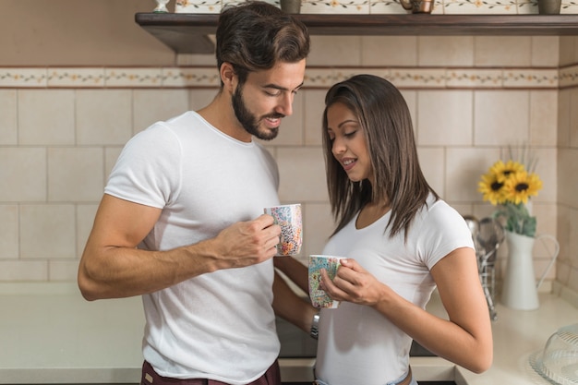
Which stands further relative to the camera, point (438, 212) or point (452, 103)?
point (452, 103)

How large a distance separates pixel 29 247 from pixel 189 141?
1129 mm

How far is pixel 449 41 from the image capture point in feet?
6.57

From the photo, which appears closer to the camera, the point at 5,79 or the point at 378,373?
the point at 378,373

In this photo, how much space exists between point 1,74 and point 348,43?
1.13 meters

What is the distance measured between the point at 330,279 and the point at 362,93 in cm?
37

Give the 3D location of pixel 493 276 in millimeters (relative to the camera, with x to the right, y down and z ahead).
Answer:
(624, 256, 1897)

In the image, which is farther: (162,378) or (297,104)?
(297,104)

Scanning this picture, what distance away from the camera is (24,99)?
202 cm

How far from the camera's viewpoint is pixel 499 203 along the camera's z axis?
76.4 inches

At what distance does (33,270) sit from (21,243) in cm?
10

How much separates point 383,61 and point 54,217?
1.19m

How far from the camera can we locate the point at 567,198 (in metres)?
1.95

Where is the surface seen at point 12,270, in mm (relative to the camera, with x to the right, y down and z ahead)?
(-916, 260, 2061)

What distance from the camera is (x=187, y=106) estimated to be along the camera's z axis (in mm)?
2016

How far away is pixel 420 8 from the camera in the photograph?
4.98 feet

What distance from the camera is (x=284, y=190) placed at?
6.70 feet

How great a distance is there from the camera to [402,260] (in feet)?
3.92

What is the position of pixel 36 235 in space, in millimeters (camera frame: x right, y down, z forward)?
(-832, 143, 2051)

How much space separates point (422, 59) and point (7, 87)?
4.41ft

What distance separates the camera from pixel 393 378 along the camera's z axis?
1.21 meters
